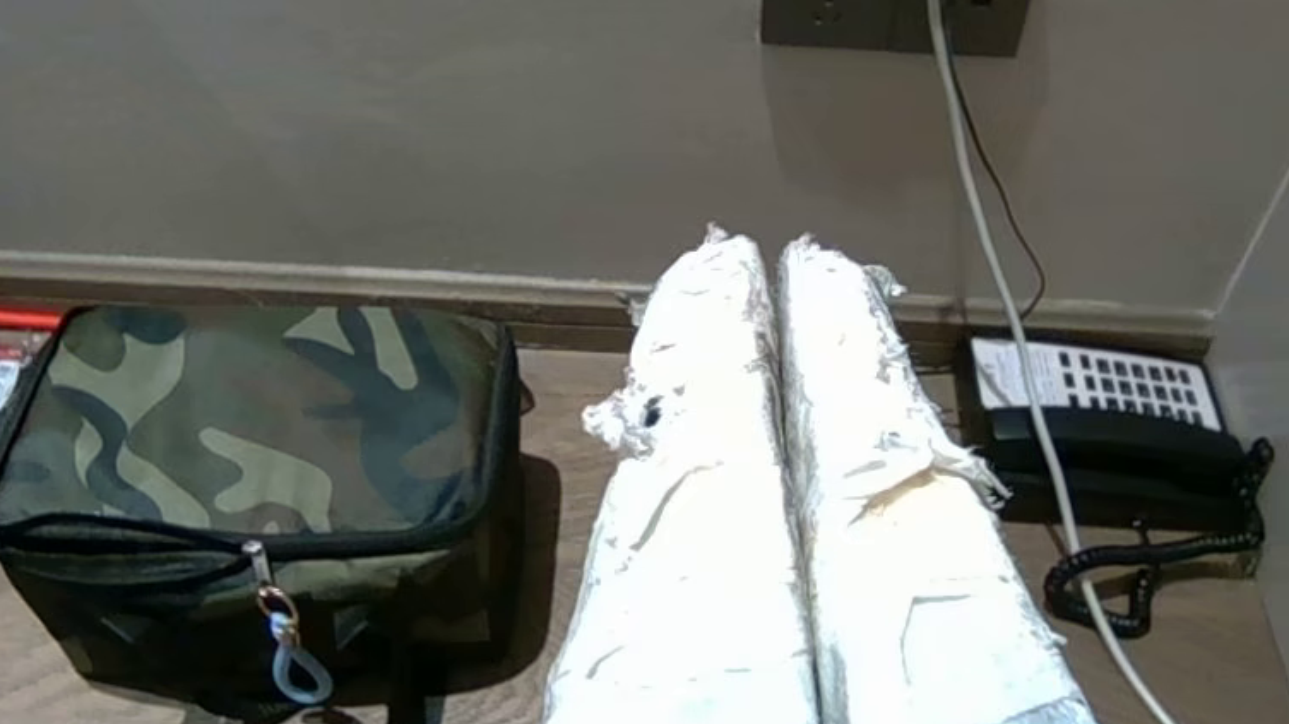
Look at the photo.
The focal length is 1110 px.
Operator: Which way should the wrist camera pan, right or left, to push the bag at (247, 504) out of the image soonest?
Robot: right
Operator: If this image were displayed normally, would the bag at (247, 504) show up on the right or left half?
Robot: left
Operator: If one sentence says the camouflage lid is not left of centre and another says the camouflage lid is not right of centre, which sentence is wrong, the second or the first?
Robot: the first
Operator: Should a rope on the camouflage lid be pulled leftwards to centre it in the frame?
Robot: no
